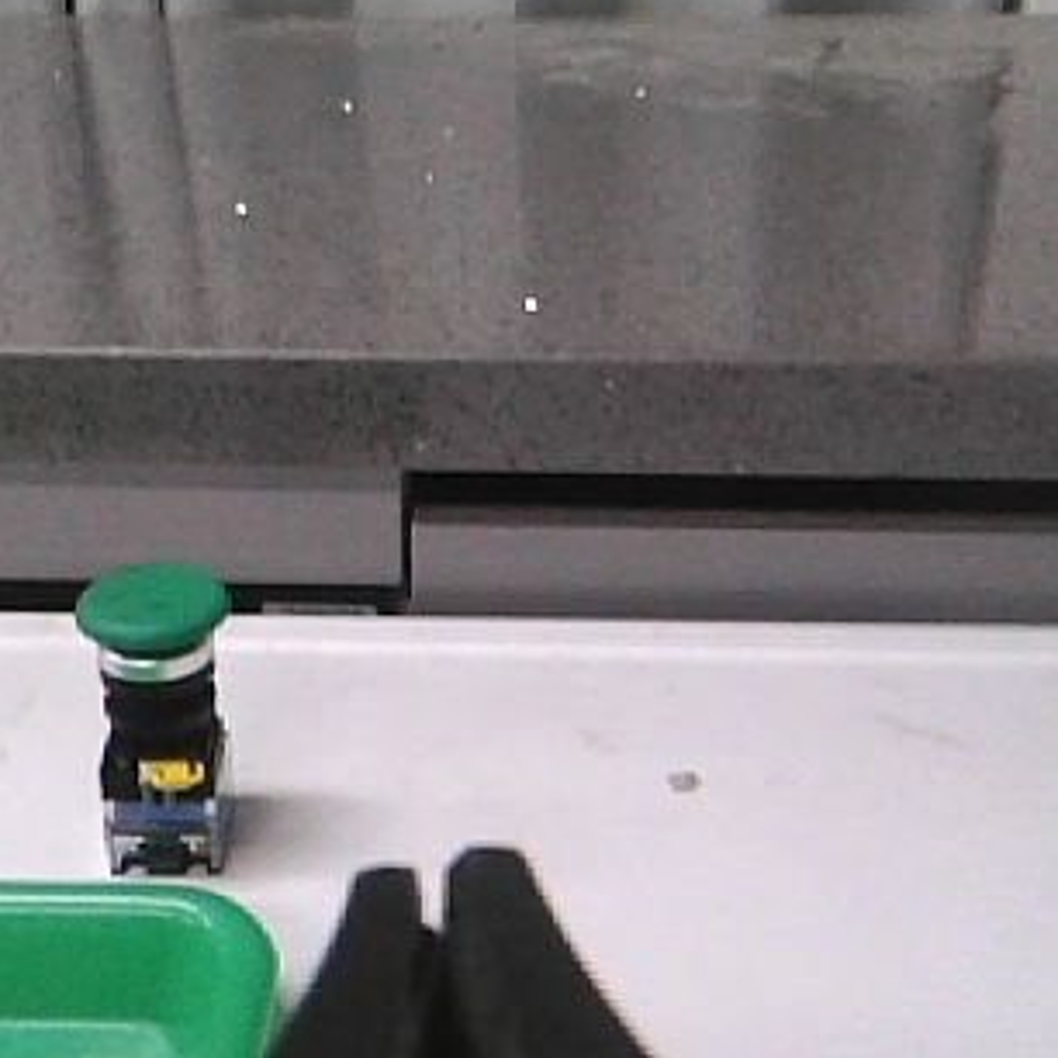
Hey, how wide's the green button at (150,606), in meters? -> ~0.037 m
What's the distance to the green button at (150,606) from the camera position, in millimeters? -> ~424 mm
